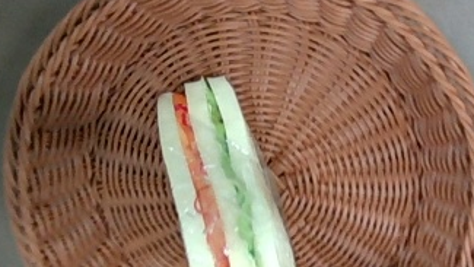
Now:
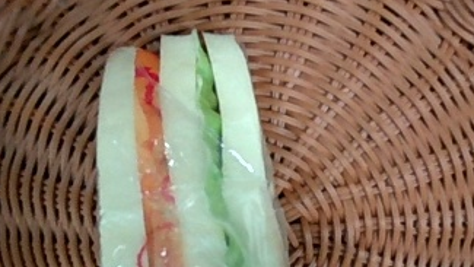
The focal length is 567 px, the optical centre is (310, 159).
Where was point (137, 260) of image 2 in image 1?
[194, 205]
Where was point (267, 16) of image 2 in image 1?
[242, 60]
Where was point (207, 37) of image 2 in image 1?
[210, 80]
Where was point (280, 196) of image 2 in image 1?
[269, 161]
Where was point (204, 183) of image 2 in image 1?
[220, 162]
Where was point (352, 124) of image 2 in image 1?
[302, 113]
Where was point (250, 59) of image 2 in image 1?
[236, 85]
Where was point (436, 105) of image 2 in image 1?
[350, 93]
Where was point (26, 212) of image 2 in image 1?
[126, 194]
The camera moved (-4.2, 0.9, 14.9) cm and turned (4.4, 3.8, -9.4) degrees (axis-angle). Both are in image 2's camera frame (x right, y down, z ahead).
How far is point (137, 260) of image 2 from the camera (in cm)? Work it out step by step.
Same point in image 1: (194, 205)
Lens distortion: small
With the camera's turn undone = (194, 205) rotated by (-4.4, -3.8, 9.4) degrees = (144, 227)
Disparity in y = 227 - 260 = -33 px
Pixels from centre = 227 - 159 = 68 px
Depth = (focal length * move down - pixels from centre * move ahead) / disparity = (567 * 0.9 - 68 * 14.9) / (-33) = (510.3 - 1013.2) / (-33) = -502.9 / (-33) = 15.2 cm
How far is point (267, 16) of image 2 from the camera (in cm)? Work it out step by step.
Same point in image 1: (242, 60)
Lens distortion: small
With the camera's turn undone = (242, 60) rotated by (-4.4, -3.8, 9.4) degrees = (218, 91)
Disparity in y = 91 - 16 = 75 px
Pixels from centre = 91 - 159 = -68 px
Depth = (focal length * move down - pixels from centre * move ahead) / disparity = (567 * 0.9 - (-68) * 14.9) / 75 = (510.3 - (-1013.2)) / 75 = 1523.5 / 75 = 20.3 cm
